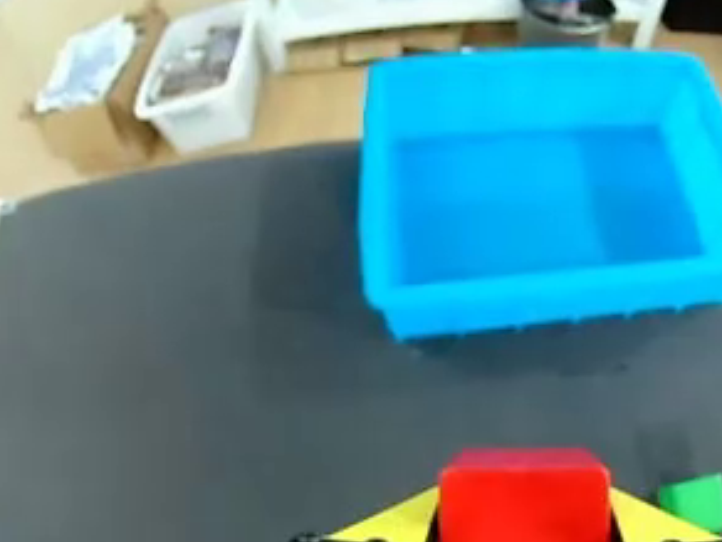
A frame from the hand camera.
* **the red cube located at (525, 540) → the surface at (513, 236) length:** 261 millimeters.
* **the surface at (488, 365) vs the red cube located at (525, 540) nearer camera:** The red cube located at (525, 540).
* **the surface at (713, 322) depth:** 274 millimeters.
